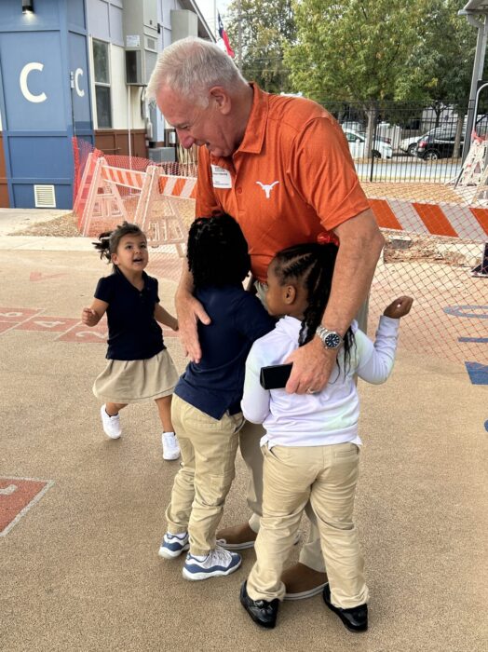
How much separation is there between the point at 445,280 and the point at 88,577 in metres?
5.91

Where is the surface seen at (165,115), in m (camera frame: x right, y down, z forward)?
(-0.27, -0.73, 2.05)

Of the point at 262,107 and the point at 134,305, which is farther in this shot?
the point at 134,305

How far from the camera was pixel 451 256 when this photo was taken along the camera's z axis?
27.0ft

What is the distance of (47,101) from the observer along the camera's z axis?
38.3ft

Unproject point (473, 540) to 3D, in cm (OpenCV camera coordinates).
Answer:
(103, 97, 268)

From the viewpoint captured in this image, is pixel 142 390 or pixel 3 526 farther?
pixel 142 390

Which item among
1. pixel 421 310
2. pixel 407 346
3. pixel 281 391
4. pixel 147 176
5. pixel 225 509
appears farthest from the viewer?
pixel 147 176

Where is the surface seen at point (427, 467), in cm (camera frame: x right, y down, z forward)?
(101, 78, 327)

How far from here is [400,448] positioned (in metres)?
3.46

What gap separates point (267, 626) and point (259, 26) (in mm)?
60736

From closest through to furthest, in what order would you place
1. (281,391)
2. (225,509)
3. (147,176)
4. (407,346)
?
1. (281,391)
2. (225,509)
3. (407,346)
4. (147,176)

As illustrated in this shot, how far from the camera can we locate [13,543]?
8.66 ft

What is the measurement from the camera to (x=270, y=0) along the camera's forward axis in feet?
180

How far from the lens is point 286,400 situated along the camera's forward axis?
78.8 inches

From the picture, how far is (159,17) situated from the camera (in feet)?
56.0

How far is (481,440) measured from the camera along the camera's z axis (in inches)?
140

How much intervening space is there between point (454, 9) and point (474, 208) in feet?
119

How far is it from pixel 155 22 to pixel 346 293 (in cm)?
1575

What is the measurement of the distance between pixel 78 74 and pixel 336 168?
1165cm

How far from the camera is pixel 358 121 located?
21.5 meters

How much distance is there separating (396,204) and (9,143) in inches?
387
